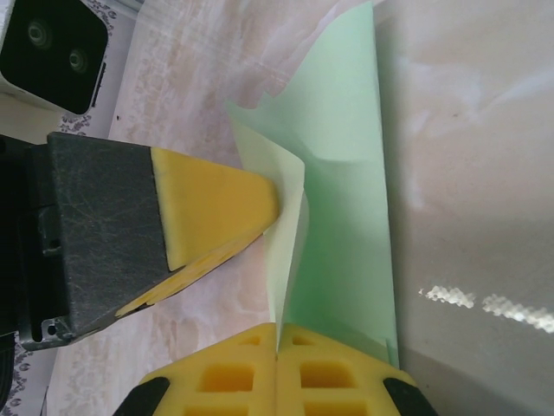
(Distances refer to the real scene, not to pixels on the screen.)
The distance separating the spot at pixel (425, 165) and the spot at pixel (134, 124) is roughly 0.396 m.
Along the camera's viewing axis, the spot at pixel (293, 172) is 0.117 m out.
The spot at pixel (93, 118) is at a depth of 0.587 m.
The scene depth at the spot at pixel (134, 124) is 0.410 m.
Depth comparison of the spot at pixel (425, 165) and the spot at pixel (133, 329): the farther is the spot at pixel (133, 329).
